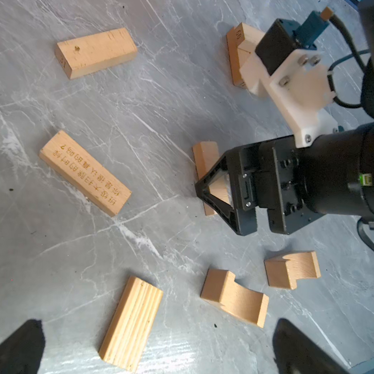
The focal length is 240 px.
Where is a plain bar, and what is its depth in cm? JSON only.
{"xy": [96, 53], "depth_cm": 22.0}
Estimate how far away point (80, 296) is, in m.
0.19
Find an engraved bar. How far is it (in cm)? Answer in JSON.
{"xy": [85, 172], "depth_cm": 19.5}
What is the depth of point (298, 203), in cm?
18.2
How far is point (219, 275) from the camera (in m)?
0.23
